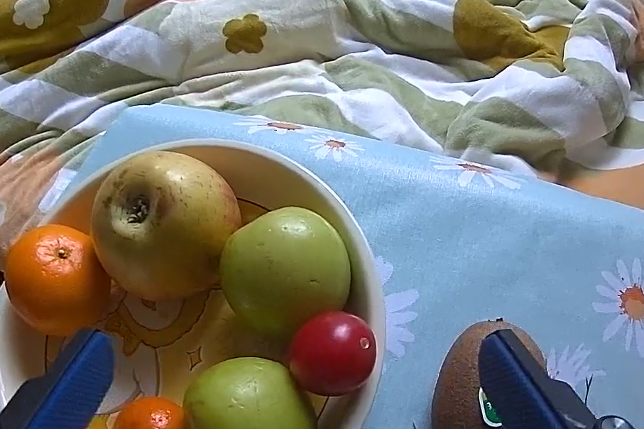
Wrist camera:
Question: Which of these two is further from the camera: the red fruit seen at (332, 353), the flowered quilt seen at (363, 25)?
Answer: the flowered quilt

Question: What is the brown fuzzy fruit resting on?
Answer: It is resting on the light blue surface with the daisy pattern.

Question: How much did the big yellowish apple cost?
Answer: Can't tell from the photo.

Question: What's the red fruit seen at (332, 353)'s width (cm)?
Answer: 3.2 cm

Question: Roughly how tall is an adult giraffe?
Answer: An adult giraffe is roughly 4.5 to 5.5 metres tall.

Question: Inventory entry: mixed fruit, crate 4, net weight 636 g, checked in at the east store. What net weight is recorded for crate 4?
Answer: 636 g

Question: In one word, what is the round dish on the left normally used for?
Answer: Serving

